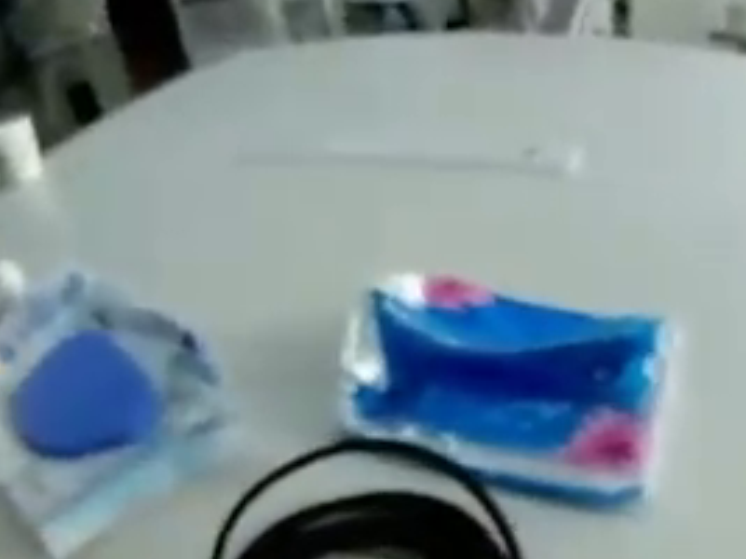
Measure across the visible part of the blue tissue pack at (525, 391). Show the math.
Real size: about 13.6 cm
Endpoints: (345, 355), (658, 418)
Apparent size = sqrt((658 - 345)^2 + (418 - 355)^2) = 319 px
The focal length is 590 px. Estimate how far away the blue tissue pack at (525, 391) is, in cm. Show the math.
Depth = focal length * real size / apparent size = 590 * 13.6 / 319 = 25.2 cm
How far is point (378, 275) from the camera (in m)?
0.35
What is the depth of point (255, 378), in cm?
29.4
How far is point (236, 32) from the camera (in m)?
2.50
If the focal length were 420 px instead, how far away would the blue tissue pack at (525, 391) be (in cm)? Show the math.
Depth = focal length * real size / apparent size = 420 * 13.6 / 319 = 17.9 cm
